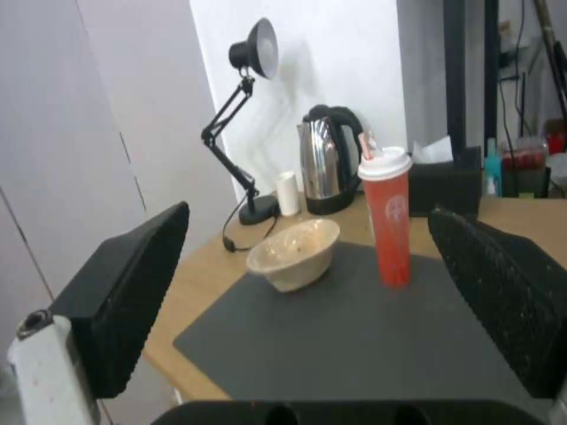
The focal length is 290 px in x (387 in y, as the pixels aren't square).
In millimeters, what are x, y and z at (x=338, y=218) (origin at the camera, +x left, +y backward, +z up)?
(-157, -851, -13)

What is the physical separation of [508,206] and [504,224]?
0.252 ft

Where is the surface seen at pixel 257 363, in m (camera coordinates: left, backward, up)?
(0.047, -0.486, -0.194)

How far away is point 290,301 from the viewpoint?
1.957 feet

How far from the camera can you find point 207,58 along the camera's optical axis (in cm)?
124.0

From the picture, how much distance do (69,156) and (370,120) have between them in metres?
1.018

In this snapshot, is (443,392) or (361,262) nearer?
(443,392)

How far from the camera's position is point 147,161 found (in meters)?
1.201

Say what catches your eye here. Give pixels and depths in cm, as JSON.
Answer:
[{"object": "mat", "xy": [354, 330], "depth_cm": 48.9}]

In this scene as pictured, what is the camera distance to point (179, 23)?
1.183 metres

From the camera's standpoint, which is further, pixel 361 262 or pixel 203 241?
pixel 203 241

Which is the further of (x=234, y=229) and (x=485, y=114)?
(x=485, y=114)

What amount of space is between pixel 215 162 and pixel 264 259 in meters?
0.804

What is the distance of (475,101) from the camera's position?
114.9 centimetres

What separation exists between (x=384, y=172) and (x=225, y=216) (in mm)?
1064

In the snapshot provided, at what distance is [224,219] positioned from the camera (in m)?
1.430

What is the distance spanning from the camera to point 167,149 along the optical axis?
1.235 m

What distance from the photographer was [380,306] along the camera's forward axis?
0.519 m
